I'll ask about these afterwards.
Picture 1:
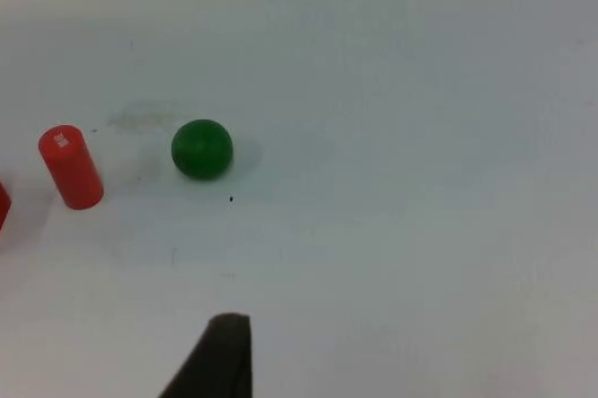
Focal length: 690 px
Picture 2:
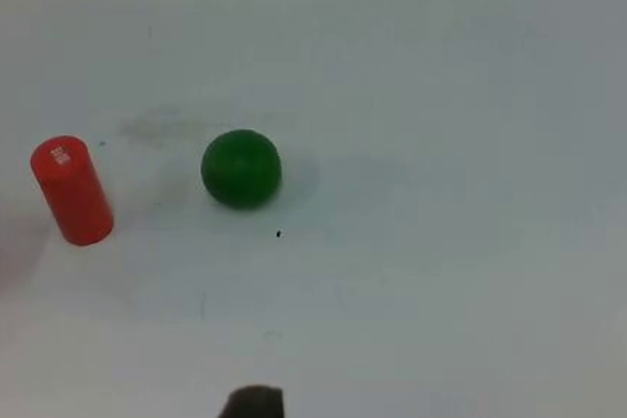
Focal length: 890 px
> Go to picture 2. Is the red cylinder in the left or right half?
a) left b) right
a
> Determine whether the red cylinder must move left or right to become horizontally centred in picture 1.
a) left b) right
b
